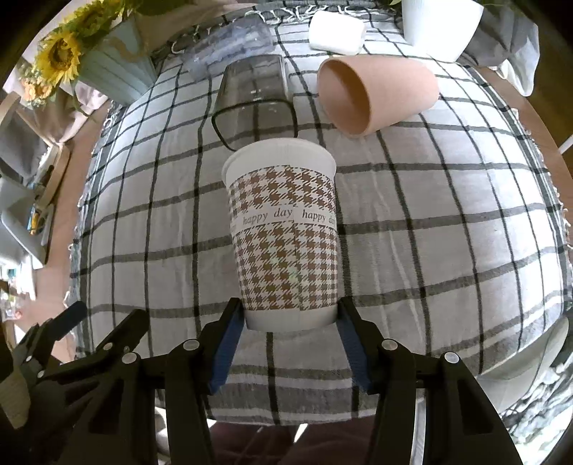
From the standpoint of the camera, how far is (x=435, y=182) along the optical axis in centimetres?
15.8

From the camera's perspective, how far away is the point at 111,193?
212 mm

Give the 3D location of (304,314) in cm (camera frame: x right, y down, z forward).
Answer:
(0.7, 3.1, 9.5)

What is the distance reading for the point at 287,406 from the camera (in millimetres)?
136

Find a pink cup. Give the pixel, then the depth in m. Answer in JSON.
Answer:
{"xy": [376, 96], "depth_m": 0.120}

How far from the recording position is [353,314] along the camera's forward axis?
0.09 metres

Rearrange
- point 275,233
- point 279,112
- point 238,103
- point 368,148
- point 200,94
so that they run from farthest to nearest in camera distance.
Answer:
point 200,94
point 279,112
point 368,148
point 238,103
point 275,233

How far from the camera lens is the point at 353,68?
0.11 meters

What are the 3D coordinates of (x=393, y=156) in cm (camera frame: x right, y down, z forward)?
(9.2, -7.9, 16.9)

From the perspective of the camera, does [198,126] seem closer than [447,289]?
No

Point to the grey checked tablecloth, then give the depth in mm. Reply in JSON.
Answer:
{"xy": [447, 222], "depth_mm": 149}

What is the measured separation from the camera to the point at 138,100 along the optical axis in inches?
10.40

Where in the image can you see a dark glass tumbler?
(254,96)

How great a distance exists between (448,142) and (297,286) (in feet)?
0.70

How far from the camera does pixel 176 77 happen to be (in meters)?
0.26

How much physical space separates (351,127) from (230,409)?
10.31 inches

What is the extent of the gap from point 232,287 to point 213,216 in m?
0.06

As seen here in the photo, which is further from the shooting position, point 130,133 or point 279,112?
point 130,133

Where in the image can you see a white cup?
[336, 32]

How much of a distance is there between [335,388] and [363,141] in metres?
0.21

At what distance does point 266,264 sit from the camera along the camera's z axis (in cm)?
9.5
